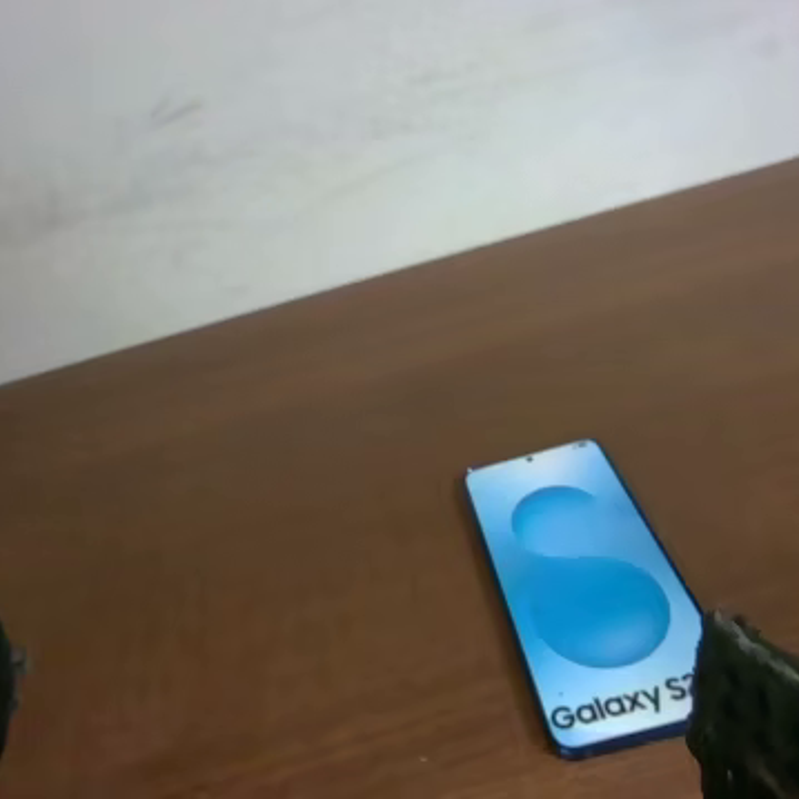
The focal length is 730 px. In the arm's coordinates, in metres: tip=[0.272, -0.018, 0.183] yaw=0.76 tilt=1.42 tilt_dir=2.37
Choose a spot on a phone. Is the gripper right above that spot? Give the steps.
Phone: pixel (604, 613)
Going straight down, the gripper lands: below the image
Offset right in the image: about 0.055 m
Offset up in the image: about 0.139 m
Image right, in the arm's axes = (cos(yaw), sin(yaw)) = (cos(0.76), sin(0.76)) = (0.725, 0.689)
Image up, in the arm's axes = (-sin(yaw), cos(yaw)) = (-0.689, 0.725)
Move = offset right * image right + offset up * image up = 0.055 * (0.725, 0.689) + 0.139 * (-0.689, 0.725) = (-0.056, 0.139) m
Target = tip + move = (0.272, -0.018) + (-0.056, 0.139) = (0.216, 0.121) m
Distance to move = sqrt((-0.056)^2 + 0.139^2) = 0.150 m
Lined up (within 0.02 m)? 0.150 >= 0.02, so no
